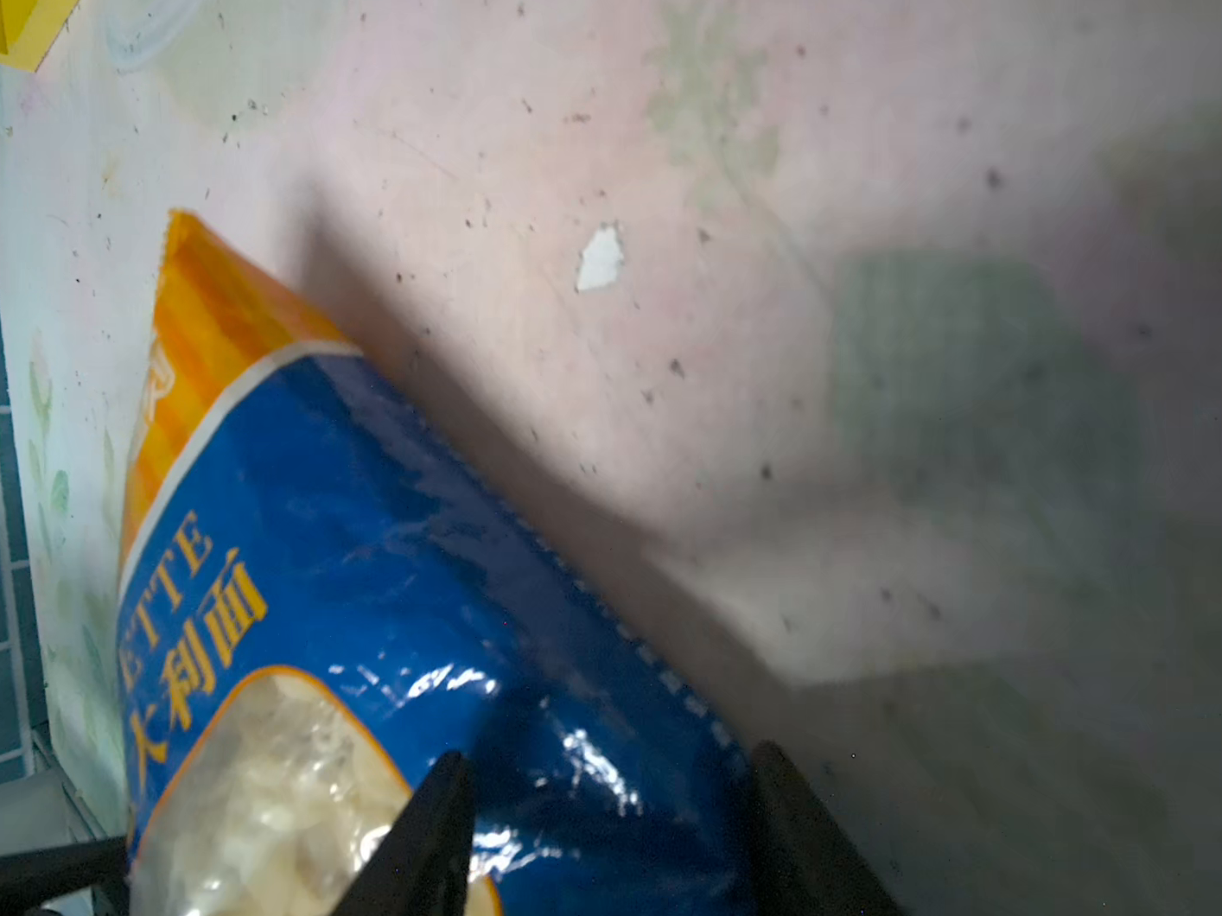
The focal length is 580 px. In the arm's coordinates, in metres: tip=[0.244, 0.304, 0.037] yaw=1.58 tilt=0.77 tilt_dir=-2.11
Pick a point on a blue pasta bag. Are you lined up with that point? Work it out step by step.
Blue pasta bag: pixel (357, 624)
Spot straight below the gripper: (591, 775)
Gap right in the picture ≈ -0.041 m
Gap up in the picture ≈ 0.018 m
Picture right, in the arm's axes = (cos(yaw), sin(yaw)) = (cos(1.58), sin(1.58)) = (-0.009, 1.000)
Picture up, in the arm's axes = (-sin(yaw), cos(yaw)) = (-1.000, -0.009)
Move = gap right × picture right + gap up × picture up = -0.041 × (-0.009, 1.000) + 0.018 × (-1.000, -0.009) = (-0.018, -0.041) m
New position = tip + move = (0.244, 0.304) + (-0.018, -0.041) = (0.226, 0.263) m
Length of the move = √((-0.018)² + (-0.041)²) = 0.045 m
Lined up (within 0.02 m)? 0.045 ≥ 0.02, so no
